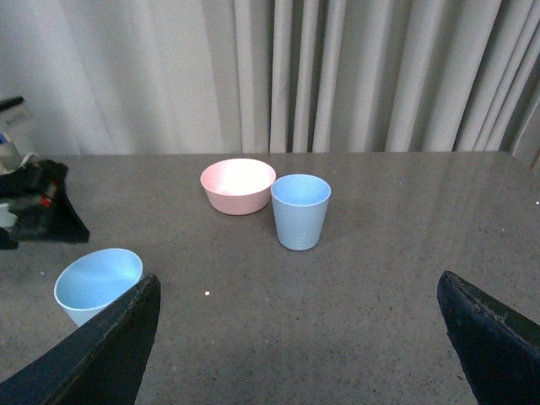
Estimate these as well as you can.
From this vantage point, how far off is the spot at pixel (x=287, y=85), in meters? around 0.643 meters
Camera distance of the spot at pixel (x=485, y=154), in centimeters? around 72.3 centimeters
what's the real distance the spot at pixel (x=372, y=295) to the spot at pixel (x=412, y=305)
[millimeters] around 44 millimeters
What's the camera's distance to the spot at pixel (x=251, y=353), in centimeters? around 33.1 centimeters
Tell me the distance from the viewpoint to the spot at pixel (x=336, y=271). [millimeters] around 428 millimeters
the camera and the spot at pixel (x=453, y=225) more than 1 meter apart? no
